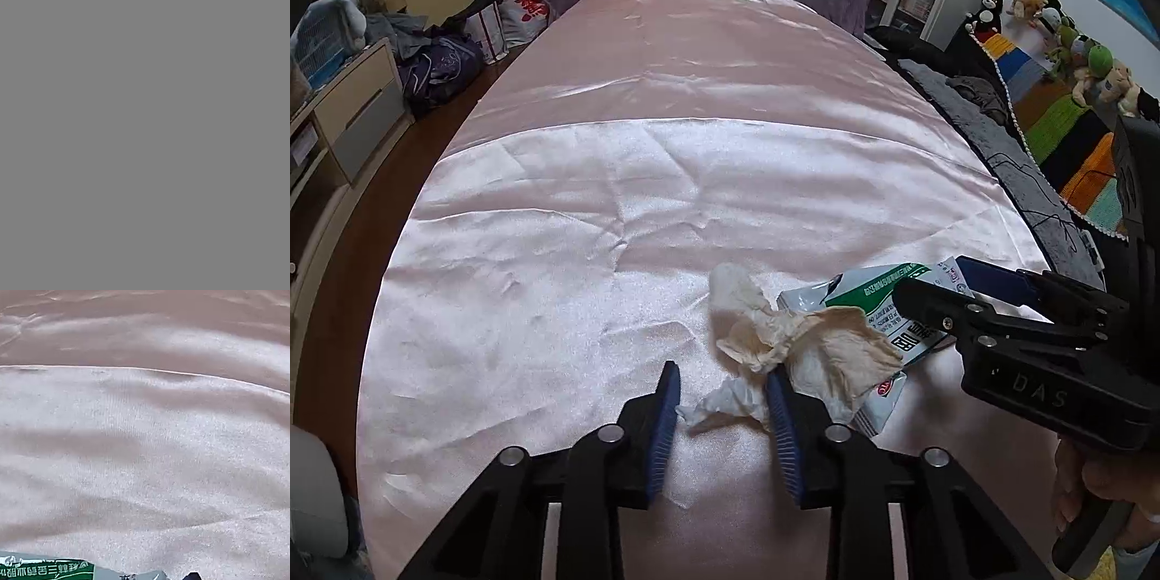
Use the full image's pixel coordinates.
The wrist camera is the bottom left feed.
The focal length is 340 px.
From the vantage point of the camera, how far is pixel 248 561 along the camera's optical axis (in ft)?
0.412

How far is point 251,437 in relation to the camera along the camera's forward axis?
17.0cm

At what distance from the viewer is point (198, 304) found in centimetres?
28.1

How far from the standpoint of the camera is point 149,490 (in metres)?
0.150

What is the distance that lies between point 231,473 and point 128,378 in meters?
0.087

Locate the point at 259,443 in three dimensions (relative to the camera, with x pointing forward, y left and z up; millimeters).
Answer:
(167, -58, -3)

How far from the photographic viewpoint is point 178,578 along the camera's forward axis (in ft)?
0.398

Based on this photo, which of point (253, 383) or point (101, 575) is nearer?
point (101, 575)

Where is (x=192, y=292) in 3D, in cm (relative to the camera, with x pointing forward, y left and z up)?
(30.1, -4.8, 13.7)

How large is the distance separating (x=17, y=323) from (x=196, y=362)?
0.535ft

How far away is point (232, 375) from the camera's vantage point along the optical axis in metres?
0.205

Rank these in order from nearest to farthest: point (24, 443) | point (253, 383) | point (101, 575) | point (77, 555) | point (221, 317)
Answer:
1. point (101, 575)
2. point (77, 555)
3. point (24, 443)
4. point (253, 383)
5. point (221, 317)

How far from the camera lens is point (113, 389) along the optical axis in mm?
197

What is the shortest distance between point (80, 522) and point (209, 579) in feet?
0.195

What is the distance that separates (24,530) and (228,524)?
0.089m

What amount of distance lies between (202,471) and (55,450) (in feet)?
0.243

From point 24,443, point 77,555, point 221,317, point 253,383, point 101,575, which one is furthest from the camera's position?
point 221,317

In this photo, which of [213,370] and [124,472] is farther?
[213,370]

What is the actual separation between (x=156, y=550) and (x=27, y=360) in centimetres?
16.5

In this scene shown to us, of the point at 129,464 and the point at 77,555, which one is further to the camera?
the point at 129,464

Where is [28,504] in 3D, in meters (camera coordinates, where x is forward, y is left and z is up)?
(0.147, 0.054, -0.031)

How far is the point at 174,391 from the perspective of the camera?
194mm

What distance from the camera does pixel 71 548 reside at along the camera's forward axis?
131mm
